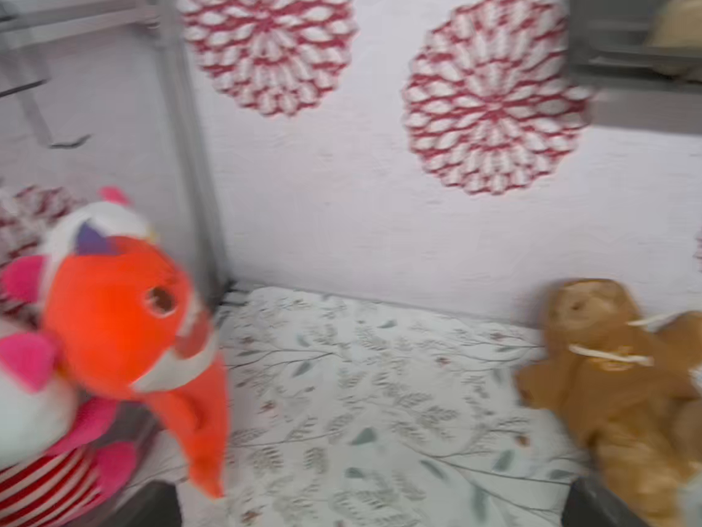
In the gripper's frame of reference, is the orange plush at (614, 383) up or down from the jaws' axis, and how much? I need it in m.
Move the gripper 0.195 m down.
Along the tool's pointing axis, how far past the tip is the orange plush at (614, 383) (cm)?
25.1 cm or so.
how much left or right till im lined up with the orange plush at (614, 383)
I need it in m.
Something like 0.230 m to the right.
